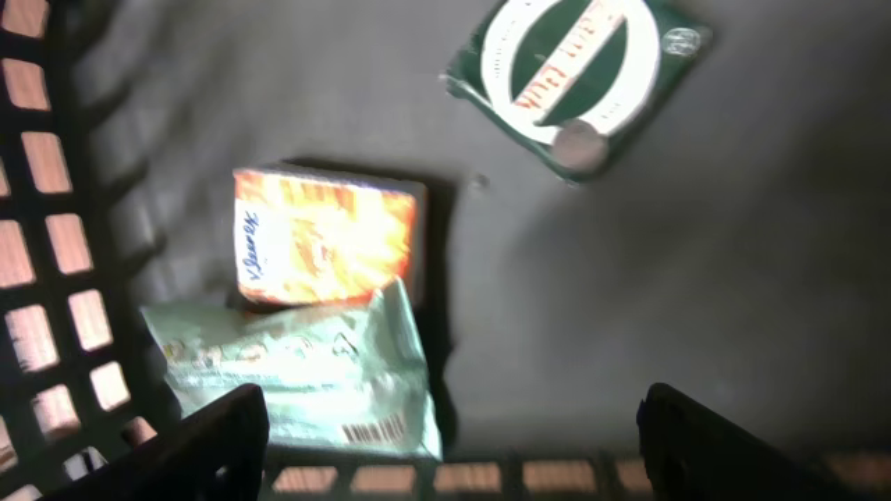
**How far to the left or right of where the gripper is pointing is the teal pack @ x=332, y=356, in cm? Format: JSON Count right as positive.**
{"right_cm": -4.3}

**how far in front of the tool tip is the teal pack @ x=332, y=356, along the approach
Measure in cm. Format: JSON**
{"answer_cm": 6.4}

